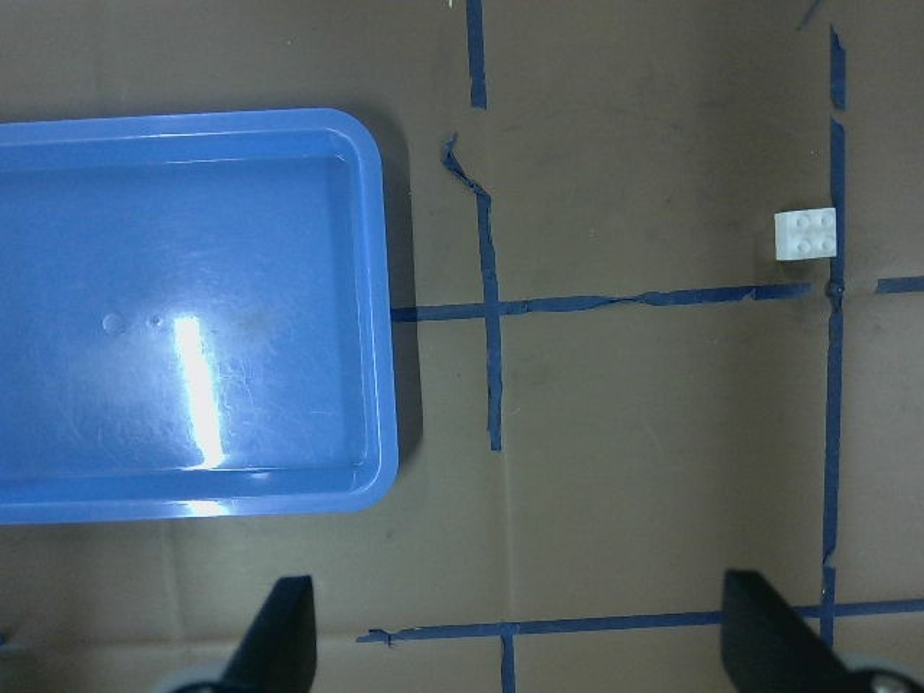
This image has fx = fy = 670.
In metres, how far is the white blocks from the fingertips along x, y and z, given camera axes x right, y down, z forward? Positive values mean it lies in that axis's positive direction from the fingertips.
0.207, -0.130, 0.276
